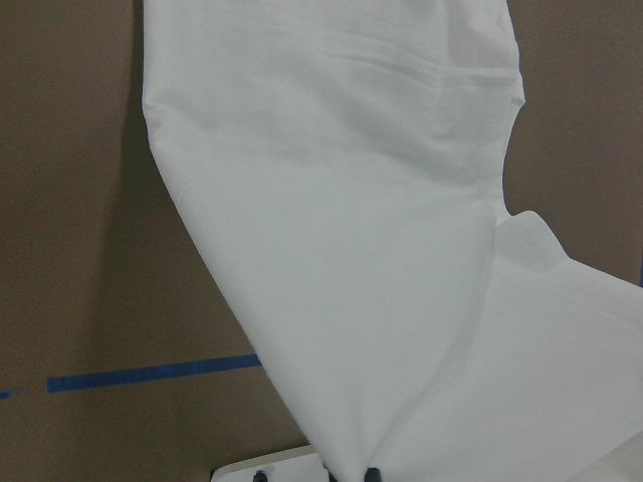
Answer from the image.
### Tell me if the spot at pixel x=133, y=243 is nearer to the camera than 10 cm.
No.

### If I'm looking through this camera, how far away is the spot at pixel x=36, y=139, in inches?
Somewhere near 11.5 in.

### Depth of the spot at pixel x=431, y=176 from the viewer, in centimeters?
Around 40.7 cm.

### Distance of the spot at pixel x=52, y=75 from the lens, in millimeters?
Depth: 294 mm.

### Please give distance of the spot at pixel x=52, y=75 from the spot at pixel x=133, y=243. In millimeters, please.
My estimate is 116 mm.

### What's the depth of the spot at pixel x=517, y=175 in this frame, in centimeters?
About 45.9 cm from the camera.

